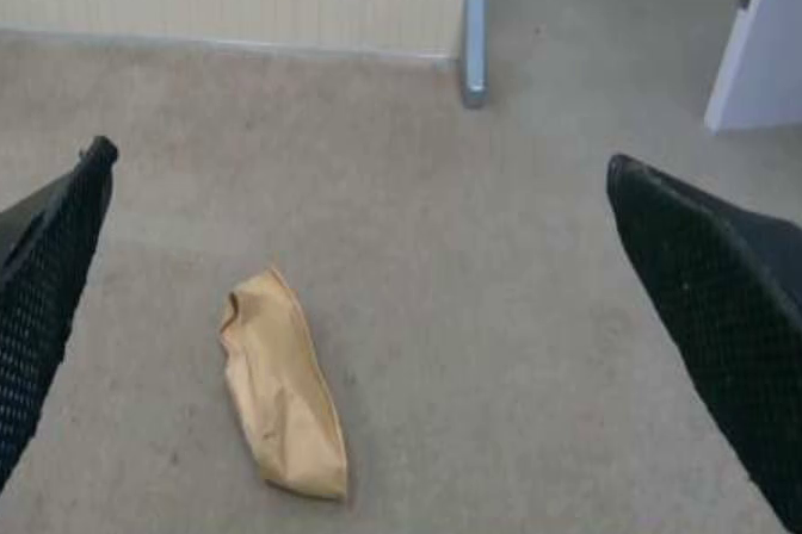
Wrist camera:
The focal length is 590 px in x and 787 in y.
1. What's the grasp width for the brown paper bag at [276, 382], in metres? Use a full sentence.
Side to side, the width of the brown paper bag at [276, 382] is about 0.080 metres.
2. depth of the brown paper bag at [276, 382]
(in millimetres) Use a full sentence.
The depth of the brown paper bag at [276, 382] is 513 millimetres.
